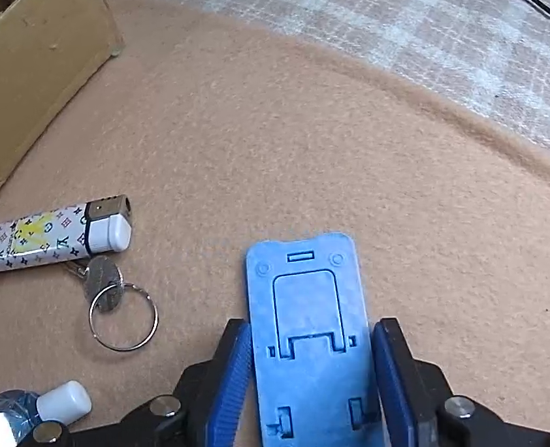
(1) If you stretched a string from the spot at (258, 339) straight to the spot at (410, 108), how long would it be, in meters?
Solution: ~0.107 m
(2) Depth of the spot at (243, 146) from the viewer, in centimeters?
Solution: ~15.6 cm
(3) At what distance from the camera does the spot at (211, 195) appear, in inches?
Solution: ~5.9 in
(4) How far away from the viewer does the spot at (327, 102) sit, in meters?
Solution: ~0.160 m
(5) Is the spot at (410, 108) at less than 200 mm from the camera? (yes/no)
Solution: yes
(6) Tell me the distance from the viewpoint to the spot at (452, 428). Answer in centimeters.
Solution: ~6.9 cm
